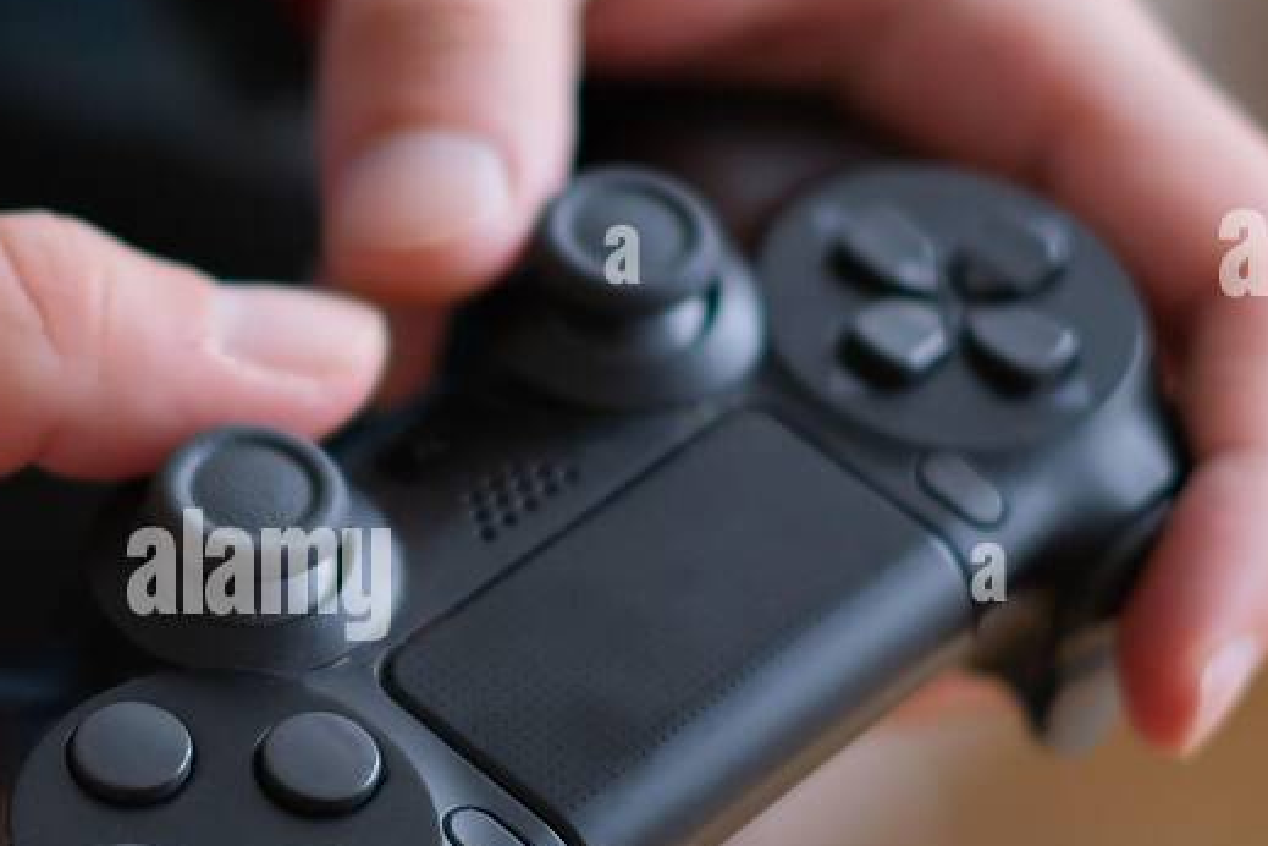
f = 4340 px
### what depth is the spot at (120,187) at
The camera is 20.1 in from the spot at (120,187).

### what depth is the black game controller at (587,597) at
The camera is 15.8 in from the black game controller at (587,597).

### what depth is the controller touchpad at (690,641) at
The camera is 15.7 in from the controller touchpad at (690,641).

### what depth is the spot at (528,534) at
The camera is 16.0 in from the spot at (528,534).

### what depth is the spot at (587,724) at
The camera is 15.4 in from the spot at (587,724).

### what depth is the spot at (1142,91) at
The camera is 18.2 in from the spot at (1142,91).

